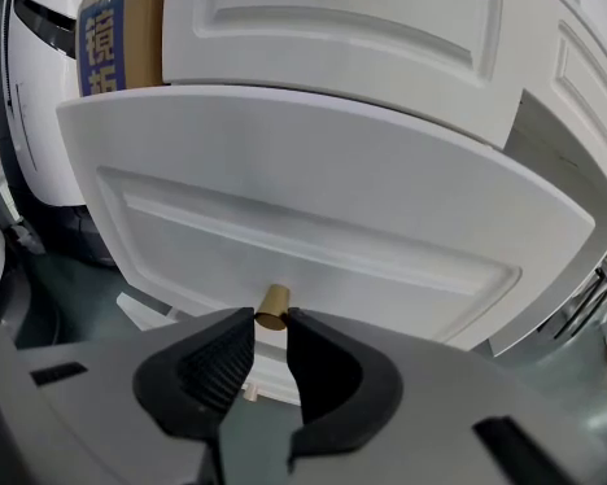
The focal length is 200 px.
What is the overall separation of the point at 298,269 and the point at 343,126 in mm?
79

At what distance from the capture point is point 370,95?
0.140 m

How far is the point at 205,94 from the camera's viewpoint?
0.071m

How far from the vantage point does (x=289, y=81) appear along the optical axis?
5.49 inches

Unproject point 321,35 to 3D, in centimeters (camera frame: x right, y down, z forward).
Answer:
(2.3, -16.9, 11.2)

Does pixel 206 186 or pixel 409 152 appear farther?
pixel 206 186

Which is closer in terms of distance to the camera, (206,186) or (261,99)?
(261,99)

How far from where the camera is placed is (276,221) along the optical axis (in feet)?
0.340

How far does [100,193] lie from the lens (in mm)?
103

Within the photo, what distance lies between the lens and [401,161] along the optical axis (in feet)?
0.257

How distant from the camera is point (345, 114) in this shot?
0.072 metres

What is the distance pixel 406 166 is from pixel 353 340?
0.075 metres

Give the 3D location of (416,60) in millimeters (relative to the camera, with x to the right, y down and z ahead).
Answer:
(103, -146, 115)

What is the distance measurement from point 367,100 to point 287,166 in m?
0.123

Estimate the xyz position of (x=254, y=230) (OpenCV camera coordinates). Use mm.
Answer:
(-27, -7, 107)

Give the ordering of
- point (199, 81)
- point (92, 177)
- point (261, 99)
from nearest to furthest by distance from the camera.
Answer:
point (261, 99) < point (92, 177) < point (199, 81)

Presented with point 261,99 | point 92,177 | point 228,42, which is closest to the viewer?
point 261,99

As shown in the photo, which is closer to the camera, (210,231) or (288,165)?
(288,165)

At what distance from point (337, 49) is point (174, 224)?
19.0cm

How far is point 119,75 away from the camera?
11.9 centimetres

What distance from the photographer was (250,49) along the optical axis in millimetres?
121

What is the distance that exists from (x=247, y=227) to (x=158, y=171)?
0.066 meters

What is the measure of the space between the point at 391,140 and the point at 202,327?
11.4 centimetres
